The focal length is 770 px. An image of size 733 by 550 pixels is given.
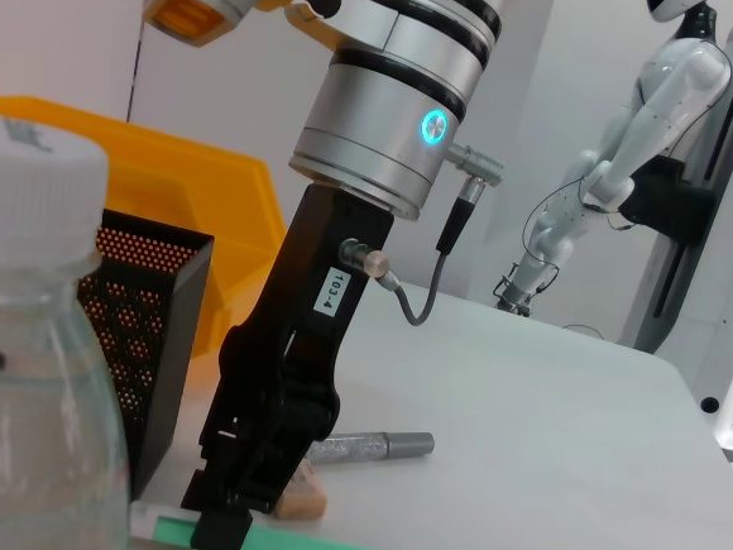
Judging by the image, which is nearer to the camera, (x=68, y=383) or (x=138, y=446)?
(x=68, y=383)

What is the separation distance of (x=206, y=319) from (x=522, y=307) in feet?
5.250

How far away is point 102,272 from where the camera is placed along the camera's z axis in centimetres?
28.2

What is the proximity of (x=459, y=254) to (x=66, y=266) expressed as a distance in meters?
0.710

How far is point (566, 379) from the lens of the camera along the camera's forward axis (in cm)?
61.8

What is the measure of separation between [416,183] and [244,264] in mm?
254

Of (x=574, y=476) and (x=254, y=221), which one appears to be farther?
(x=254, y=221)

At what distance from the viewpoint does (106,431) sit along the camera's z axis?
5.22 inches

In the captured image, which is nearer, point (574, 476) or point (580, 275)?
point (574, 476)

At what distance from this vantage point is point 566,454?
1.595 ft

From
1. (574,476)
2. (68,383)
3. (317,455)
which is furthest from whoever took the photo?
(574,476)

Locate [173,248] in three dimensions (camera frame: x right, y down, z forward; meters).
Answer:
(-0.088, -0.012, 0.351)

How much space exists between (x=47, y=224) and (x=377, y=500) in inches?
11.74

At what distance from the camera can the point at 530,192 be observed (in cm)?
244.6

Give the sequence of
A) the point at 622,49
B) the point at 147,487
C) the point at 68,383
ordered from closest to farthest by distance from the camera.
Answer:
the point at 68,383, the point at 147,487, the point at 622,49

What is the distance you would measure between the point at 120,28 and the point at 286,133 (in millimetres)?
188

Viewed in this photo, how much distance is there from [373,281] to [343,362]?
0.732 feet

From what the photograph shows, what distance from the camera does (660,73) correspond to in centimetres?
182.6

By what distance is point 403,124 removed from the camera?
291 mm

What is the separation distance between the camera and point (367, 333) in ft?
1.991

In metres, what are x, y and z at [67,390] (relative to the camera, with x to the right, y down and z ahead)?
(-0.048, 0.019, 0.125)

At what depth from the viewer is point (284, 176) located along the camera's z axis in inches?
32.17

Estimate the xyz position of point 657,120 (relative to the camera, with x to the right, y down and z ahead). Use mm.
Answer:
(655, -348, 1757)
